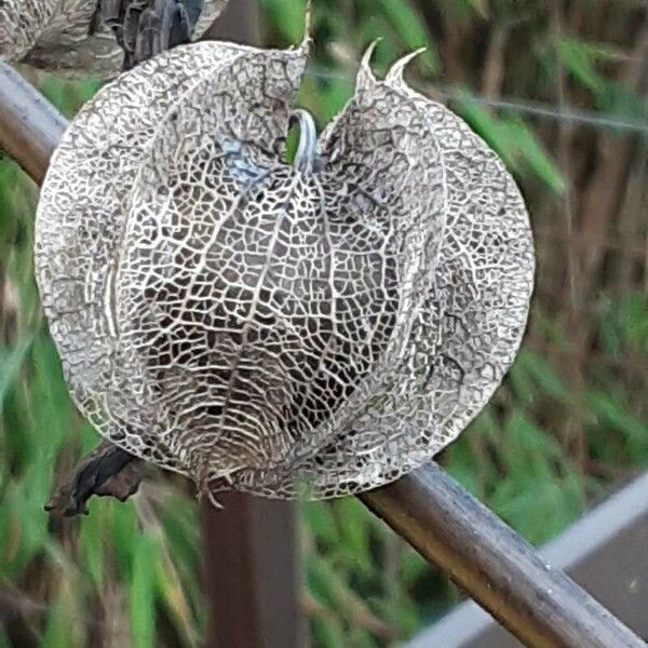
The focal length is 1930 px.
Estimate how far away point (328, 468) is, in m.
0.137
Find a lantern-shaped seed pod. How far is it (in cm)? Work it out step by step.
Position in the image: (278, 271)
Edge pixels: (40, 211), (520, 336)
Size in pixels = sqrt((520 - 40)^2 + (336 - 211)^2) = 496 px
Actual size ≈ 3.4 cm
Depth = focal length * actual size / size in pixels = 1930 * 3.4 / 496 = 13.2 cm
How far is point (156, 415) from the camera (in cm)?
13.2
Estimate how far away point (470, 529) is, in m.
0.143
